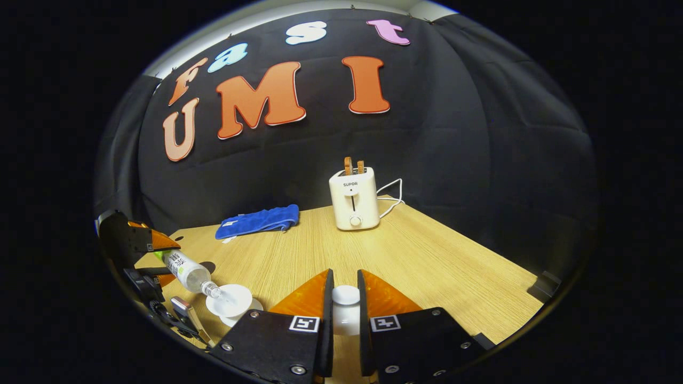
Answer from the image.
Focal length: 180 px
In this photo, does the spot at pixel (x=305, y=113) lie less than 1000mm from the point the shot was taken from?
Yes
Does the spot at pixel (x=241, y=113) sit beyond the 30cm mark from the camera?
Yes
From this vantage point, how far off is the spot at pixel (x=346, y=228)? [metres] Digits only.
0.451
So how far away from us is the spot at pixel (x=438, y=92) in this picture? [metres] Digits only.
0.459
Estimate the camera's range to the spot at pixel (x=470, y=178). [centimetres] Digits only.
48.1
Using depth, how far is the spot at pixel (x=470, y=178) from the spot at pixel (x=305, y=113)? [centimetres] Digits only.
65.1
